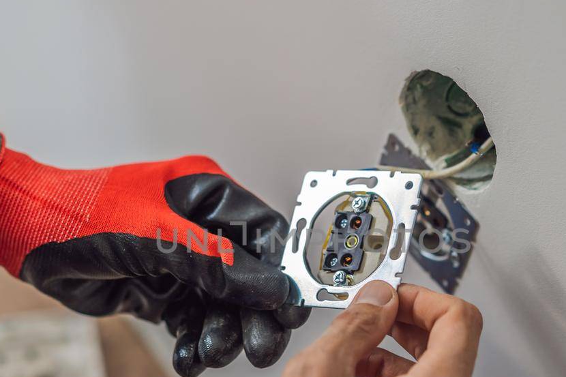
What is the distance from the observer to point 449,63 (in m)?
0.58

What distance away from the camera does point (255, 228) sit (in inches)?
28.1

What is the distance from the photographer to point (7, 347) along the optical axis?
1275 millimetres

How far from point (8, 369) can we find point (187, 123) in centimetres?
54

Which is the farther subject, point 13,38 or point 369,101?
point 13,38

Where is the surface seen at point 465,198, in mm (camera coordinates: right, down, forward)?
(135, 8, 640)

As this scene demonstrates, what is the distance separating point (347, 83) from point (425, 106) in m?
0.06

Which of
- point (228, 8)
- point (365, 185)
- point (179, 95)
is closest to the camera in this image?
point (365, 185)

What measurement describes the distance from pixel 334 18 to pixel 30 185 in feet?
0.96

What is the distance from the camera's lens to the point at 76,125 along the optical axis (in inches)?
44.4

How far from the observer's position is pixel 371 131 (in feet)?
2.27

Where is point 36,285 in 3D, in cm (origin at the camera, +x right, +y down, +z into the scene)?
(-22, 9, 79)

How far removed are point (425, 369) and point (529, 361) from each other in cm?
16

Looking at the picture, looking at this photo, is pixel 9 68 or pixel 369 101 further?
pixel 9 68

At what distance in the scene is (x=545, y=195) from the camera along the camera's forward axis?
554 millimetres

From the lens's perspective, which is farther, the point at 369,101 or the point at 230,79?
the point at 230,79

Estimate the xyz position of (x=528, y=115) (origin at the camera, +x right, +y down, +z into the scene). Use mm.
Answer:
(152, -45, 538)

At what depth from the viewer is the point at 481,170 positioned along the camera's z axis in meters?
0.63

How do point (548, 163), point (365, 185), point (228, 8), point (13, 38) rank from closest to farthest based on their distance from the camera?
1. point (548, 163)
2. point (365, 185)
3. point (228, 8)
4. point (13, 38)

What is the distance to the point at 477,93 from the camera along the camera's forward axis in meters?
0.57

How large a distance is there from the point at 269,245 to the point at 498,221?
7.3 inches

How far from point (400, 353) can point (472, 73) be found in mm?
315

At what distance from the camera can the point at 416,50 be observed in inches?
23.8
